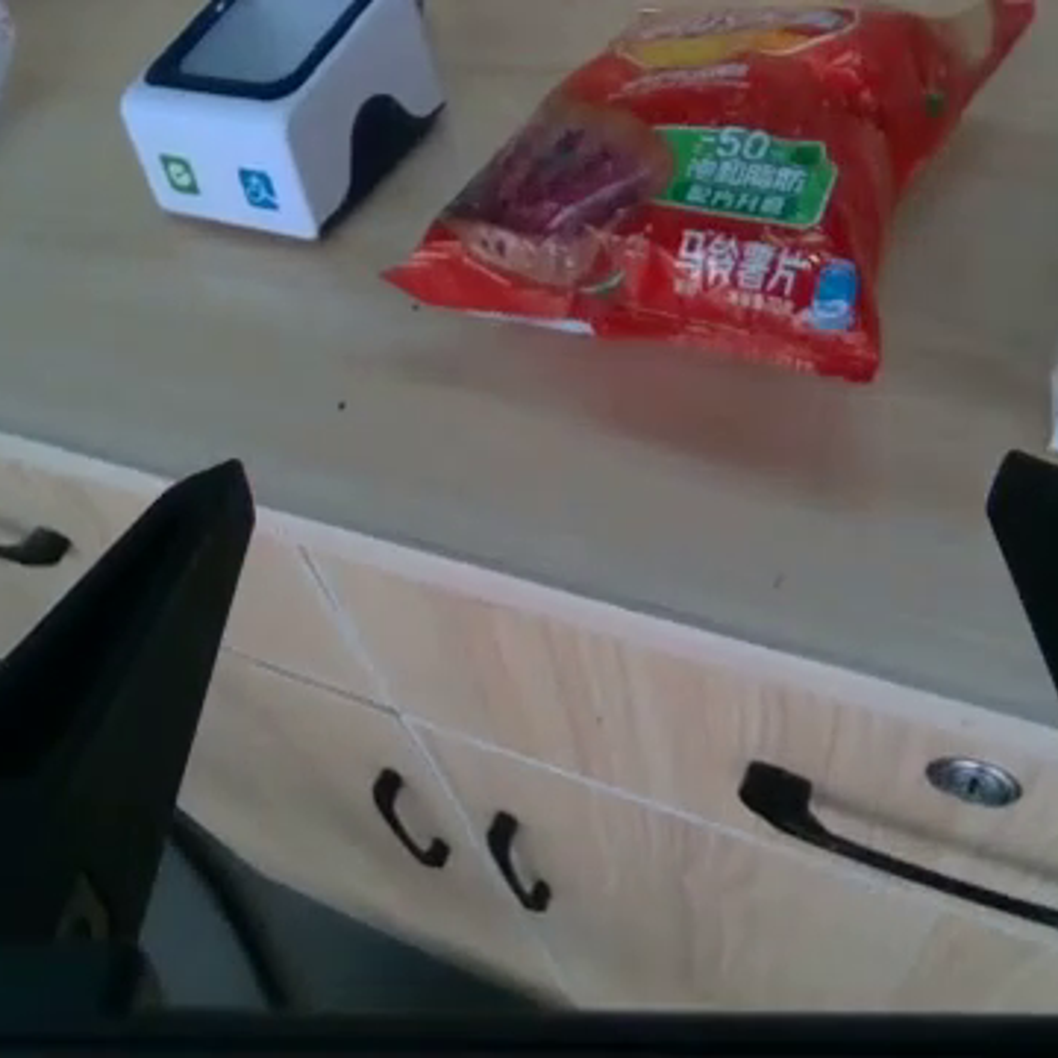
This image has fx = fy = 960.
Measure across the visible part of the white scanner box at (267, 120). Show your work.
Physical span ≈ 13.1 cm
Edge pixels: (121, 120), (433, 120)
Span in pixels = 433 - 121 = 312 px
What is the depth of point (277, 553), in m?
0.335
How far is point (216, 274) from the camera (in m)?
0.399
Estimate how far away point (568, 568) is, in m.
0.279
